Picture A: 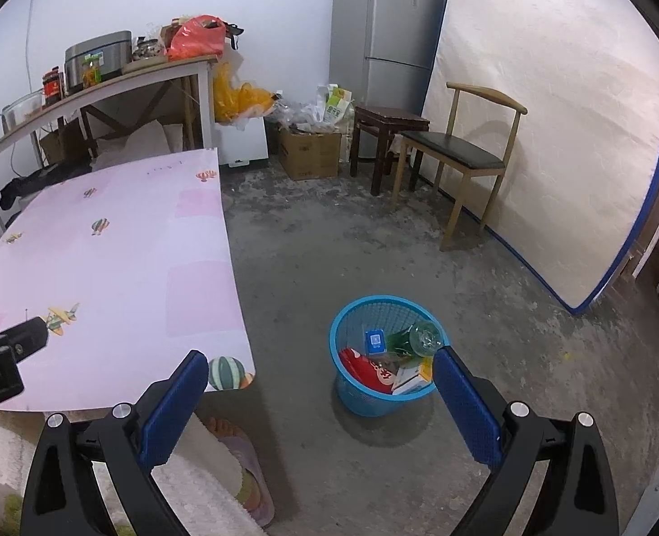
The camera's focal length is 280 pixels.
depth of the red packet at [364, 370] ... 50.2cm
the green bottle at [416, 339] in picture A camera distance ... 47.9cm
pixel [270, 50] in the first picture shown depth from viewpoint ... 158.7cm
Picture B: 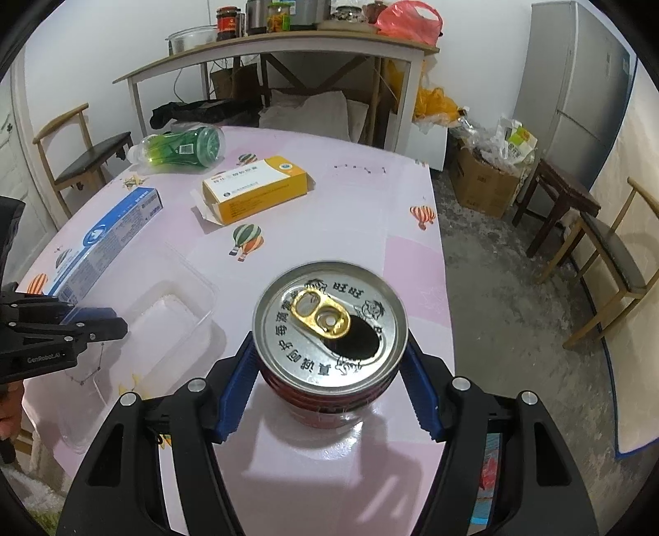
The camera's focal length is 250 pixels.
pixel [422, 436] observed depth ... 13.6cm
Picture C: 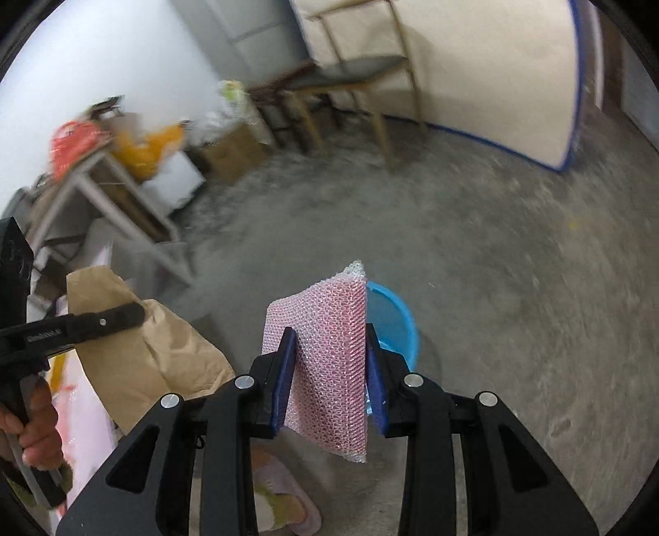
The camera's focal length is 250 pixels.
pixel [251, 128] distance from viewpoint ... 121.1cm
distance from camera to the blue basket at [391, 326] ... 45.4cm
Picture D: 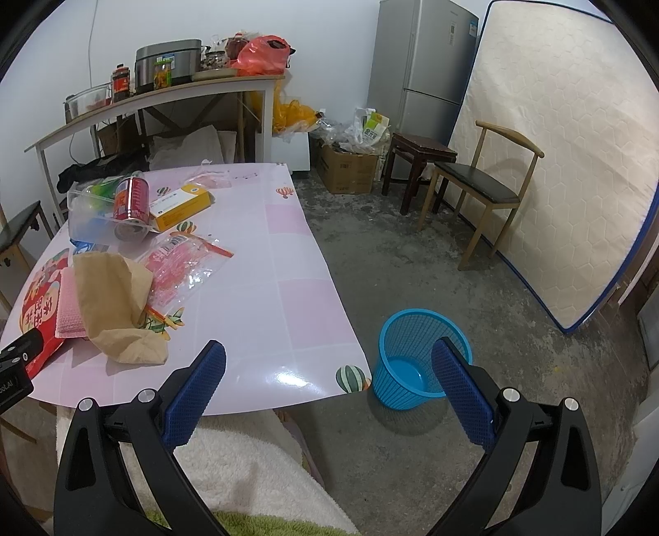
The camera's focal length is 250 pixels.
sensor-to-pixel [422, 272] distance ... 109.1cm
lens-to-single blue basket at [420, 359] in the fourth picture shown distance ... 69.9cm
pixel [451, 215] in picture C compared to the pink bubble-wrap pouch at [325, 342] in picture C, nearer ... The pink bubble-wrap pouch at [325, 342] in picture C
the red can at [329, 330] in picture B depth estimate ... 9.5cm
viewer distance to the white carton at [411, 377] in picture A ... 46.1cm
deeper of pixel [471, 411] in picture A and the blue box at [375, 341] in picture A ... The blue box at [375, 341] in picture A
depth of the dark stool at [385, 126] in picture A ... 120.3cm
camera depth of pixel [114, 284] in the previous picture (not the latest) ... 14.4cm
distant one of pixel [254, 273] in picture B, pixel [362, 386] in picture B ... Pixel [254, 273] in picture B
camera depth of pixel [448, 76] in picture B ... 126.9cm
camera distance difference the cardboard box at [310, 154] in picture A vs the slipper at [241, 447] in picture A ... 97.5cm
